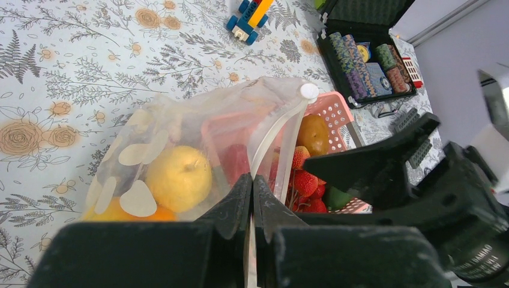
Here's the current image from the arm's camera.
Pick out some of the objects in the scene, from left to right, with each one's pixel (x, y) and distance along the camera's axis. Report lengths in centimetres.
yellow fruit: [179, 179], 26.6 cm
colorful toy car: [253, 15], 46.7 cm
brown fruit: [313, 134], 46.9 cm
pink plastic basket: [332, 107], 50.2 cm
poker chip: [386, 61], 70.7 cm
poker chip: [400, 64], 72.3 cm

